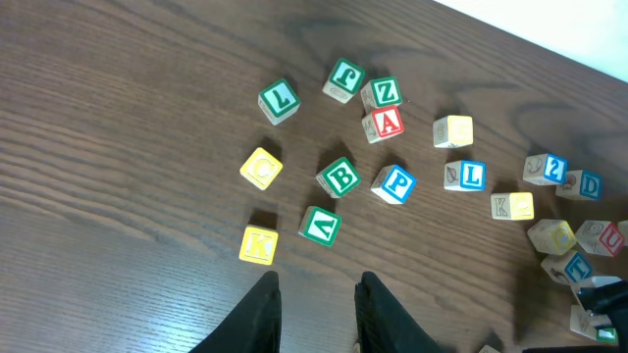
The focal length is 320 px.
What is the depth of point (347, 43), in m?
0.36
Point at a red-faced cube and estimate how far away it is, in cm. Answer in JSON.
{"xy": [383, 124], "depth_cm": 32.5}
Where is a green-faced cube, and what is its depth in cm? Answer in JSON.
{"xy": [278, 99], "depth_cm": 30.4}
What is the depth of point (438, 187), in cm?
36.5
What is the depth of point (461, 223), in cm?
36.8
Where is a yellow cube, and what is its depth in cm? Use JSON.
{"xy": [260, 170], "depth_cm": 29.6}
